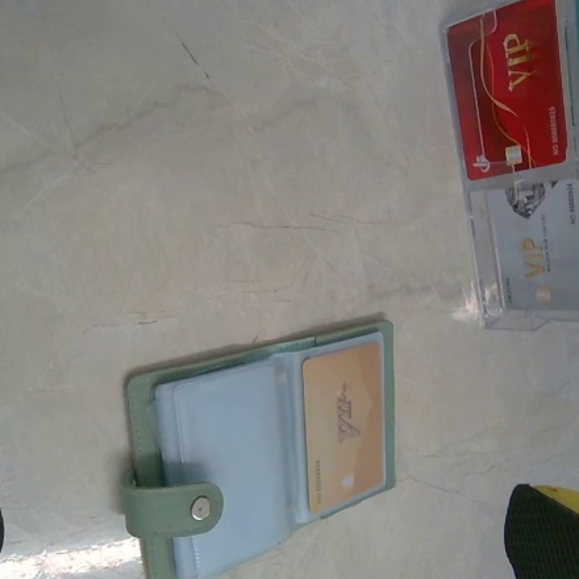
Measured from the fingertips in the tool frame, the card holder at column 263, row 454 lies 0.7 cm to the right, 9.5 cm down and 12.6 cm forward.
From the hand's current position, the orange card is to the right.
